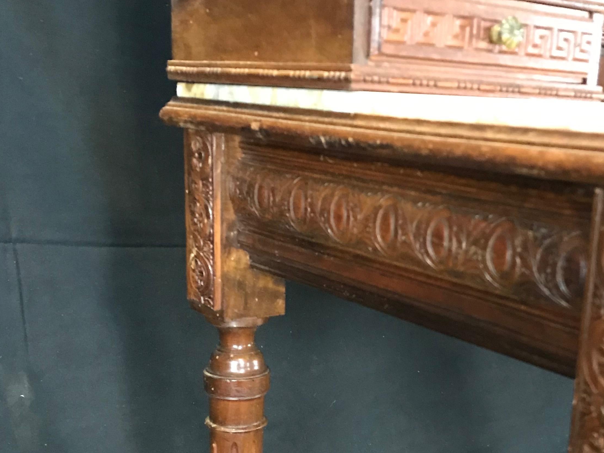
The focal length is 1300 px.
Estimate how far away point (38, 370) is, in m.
1.423
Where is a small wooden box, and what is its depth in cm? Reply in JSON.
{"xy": [383, 34], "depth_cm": 96.9}
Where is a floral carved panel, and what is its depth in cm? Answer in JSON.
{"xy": [416, 234], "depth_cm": 90.7}
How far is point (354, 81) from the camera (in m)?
0.956
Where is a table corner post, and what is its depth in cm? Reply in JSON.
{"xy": [230, 417], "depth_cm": 119.7}
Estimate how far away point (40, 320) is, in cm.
141.1
